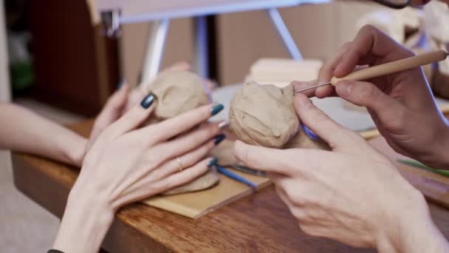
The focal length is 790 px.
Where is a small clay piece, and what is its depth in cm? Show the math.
Location: (175, 104)
Edges: (172, 70), (197, 190)
Apparent size = √((197 − 172)² + (190 − 70)²) = 123 px
True size ≈ 17.0 cm
Distance from the camera = focal length × true size ÷ apparent size = 790 × 17.0 ÷ 123 = 109.2 cm
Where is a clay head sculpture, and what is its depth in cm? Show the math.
Location: (268, 117)
Edges: (232, 98), (326, 149)
Apparent size = √((326 − 232)² + (149 − 98)²) = 107 px
True size ≈ 13.0 cm
Distance from the camera = focal length × true size ÷ apparent size = 790 × 13.0 ÷ 107 = 96.0 cm
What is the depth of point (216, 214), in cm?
102.6
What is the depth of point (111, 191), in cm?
103.9
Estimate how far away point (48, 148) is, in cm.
120.8
